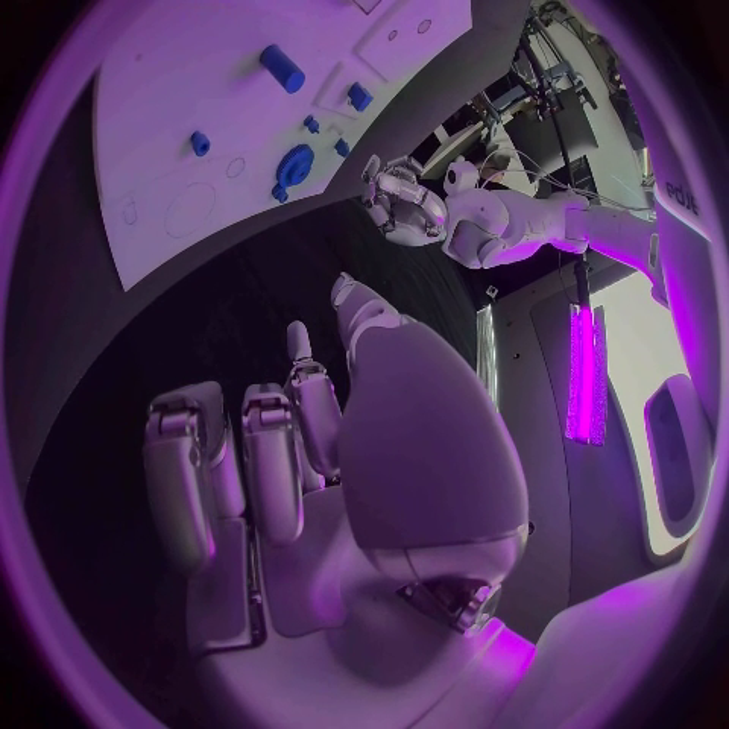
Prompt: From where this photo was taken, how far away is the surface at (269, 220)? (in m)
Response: 0.346

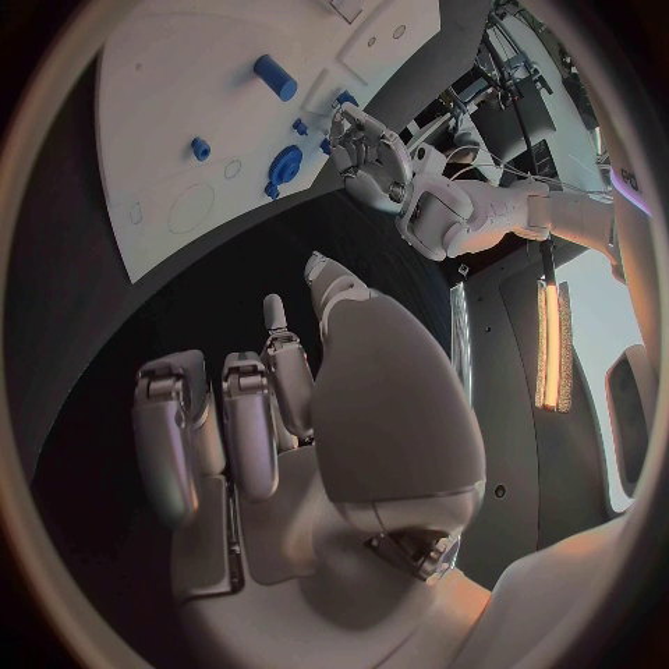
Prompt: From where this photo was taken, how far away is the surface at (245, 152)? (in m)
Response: 0.172

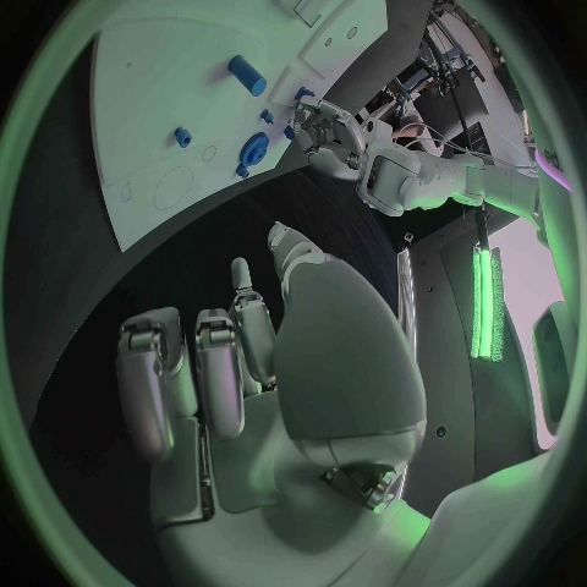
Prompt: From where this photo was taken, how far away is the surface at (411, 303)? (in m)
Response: 1.715

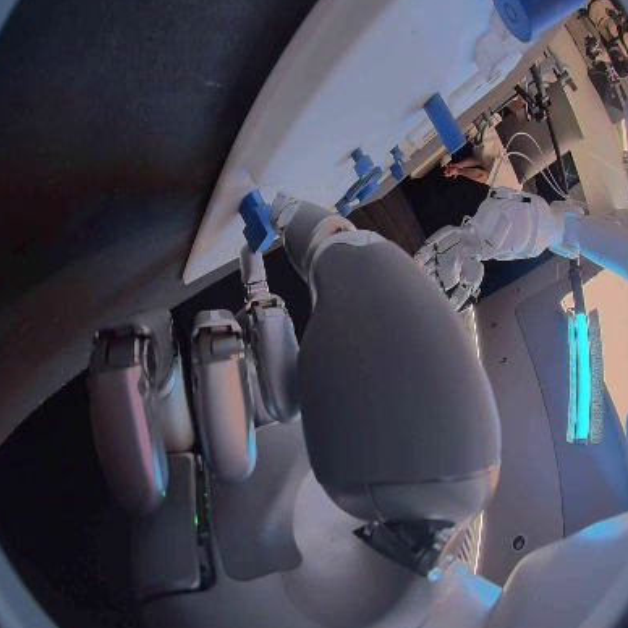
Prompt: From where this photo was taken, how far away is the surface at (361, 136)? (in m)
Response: 0.118

